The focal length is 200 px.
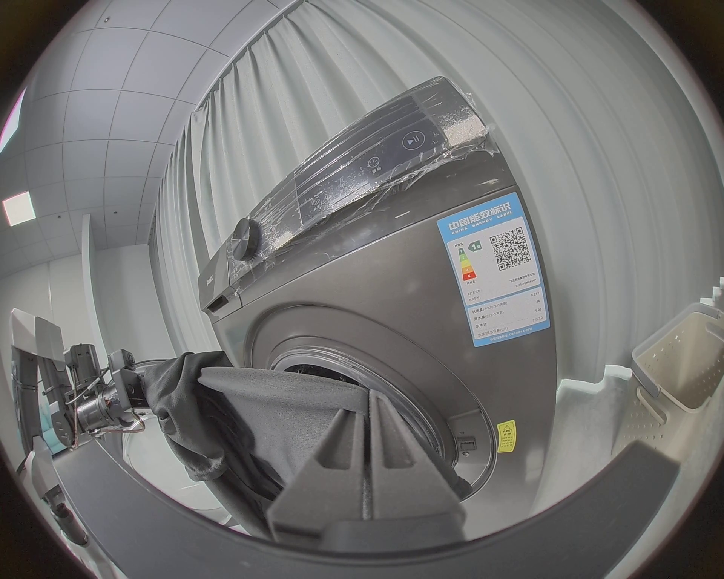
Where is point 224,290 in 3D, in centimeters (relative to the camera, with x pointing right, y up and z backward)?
(-24.6, -0.4, -30.2)

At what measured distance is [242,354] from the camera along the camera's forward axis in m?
0.350

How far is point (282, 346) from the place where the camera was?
290 mm

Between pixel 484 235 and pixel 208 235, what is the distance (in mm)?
1532

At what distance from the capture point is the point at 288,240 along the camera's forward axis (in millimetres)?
205

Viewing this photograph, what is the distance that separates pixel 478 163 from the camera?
0.120 m

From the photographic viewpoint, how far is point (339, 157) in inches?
6.62

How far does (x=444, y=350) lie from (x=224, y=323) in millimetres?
410

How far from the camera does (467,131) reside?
4.33 inches

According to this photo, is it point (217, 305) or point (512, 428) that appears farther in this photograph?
point (217, 305)

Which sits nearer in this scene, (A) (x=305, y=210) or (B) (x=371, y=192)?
(B) (x=371, y=192)

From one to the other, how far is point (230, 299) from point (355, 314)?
256mm

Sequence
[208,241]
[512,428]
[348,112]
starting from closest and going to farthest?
[512,428] → [348,112] → [208,241]

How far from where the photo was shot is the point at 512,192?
11.6cm

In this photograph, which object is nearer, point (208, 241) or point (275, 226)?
point (275, 226)

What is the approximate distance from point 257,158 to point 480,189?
1.187 metres

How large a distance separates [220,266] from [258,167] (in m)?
0.890

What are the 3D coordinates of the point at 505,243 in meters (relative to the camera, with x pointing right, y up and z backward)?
(0.107, 0.034, -0.126)

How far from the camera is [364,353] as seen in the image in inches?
8.62

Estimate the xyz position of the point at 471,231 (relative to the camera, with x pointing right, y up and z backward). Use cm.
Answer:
(8.3, 4.4, -13.6)

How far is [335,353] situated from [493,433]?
0.208 m

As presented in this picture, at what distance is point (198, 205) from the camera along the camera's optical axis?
3.624 ft

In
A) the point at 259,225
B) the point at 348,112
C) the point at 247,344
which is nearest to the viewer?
the point at 259,225
